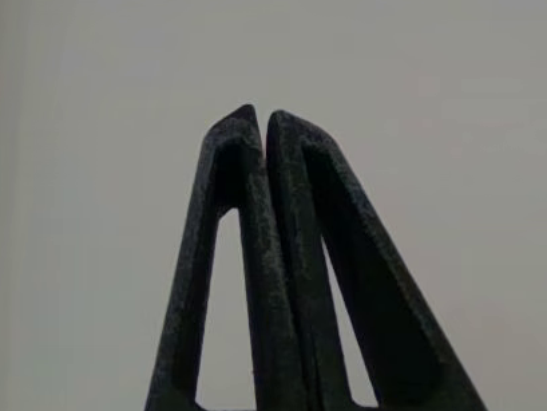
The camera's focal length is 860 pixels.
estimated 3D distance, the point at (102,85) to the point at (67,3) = 4.1 cm
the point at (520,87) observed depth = 25.5 cm
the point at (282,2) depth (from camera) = 27.7 cm
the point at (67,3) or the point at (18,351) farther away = the point at (67,3)
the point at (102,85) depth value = 25.8 cm
